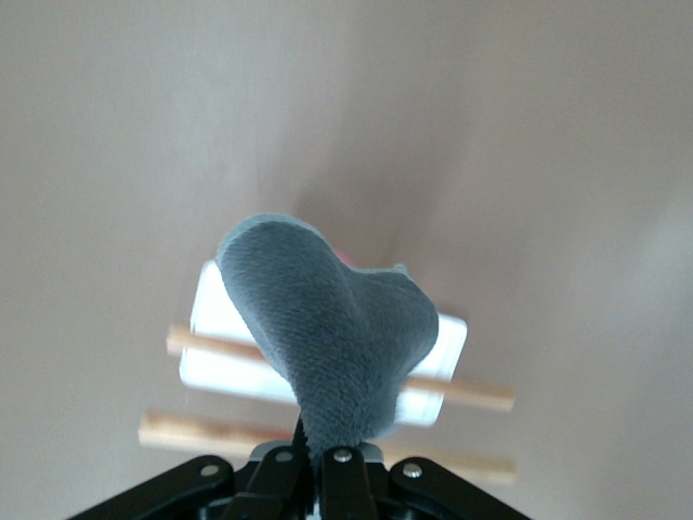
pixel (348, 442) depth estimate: 5.0 in
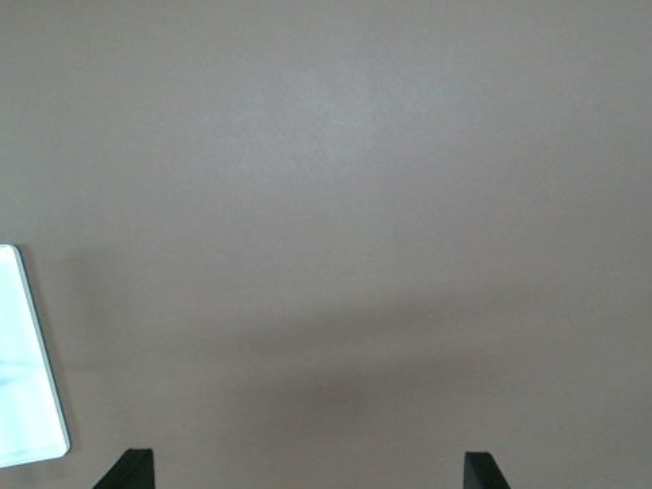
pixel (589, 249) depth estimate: 21.2 in
